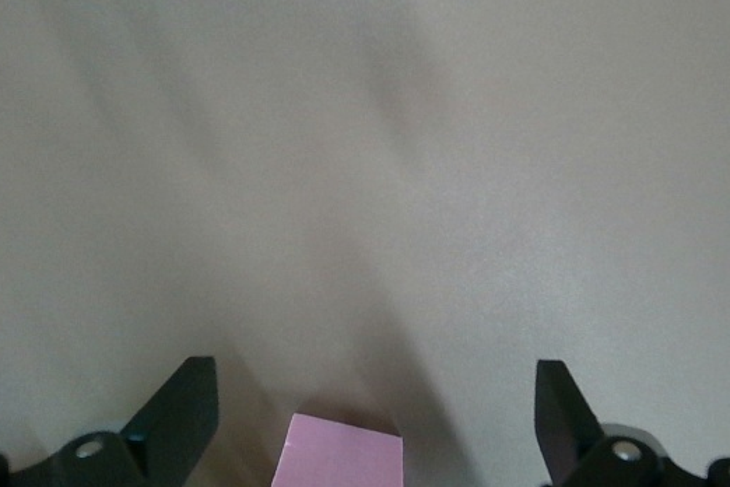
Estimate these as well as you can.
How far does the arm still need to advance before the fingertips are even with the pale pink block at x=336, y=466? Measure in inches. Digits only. 3.6
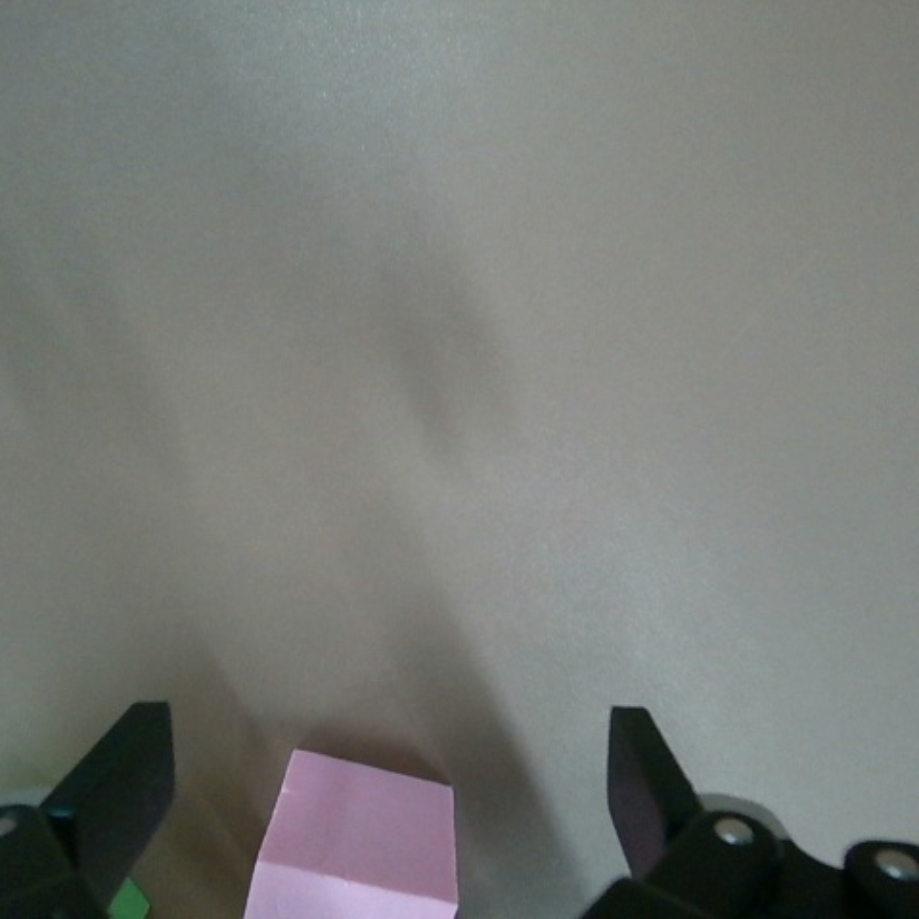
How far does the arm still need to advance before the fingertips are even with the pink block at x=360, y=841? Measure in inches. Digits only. 2.7
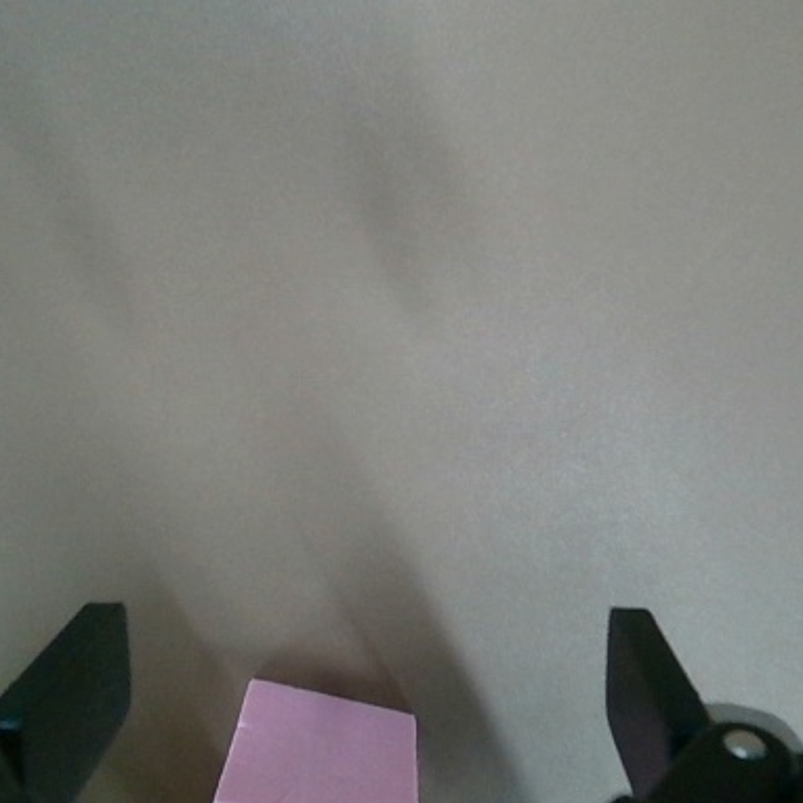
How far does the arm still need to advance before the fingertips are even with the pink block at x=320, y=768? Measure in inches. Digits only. 3.4
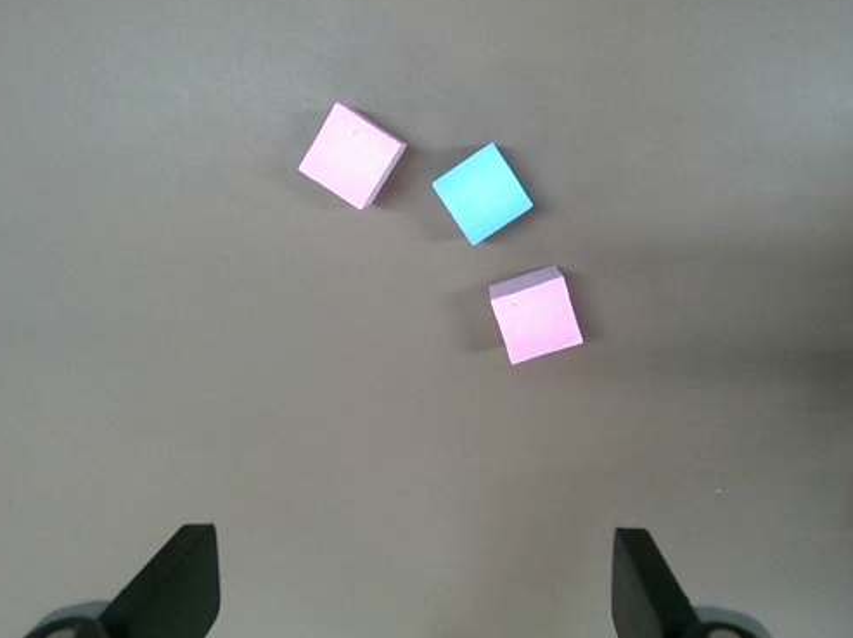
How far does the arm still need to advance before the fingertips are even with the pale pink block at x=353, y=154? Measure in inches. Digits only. 15.2
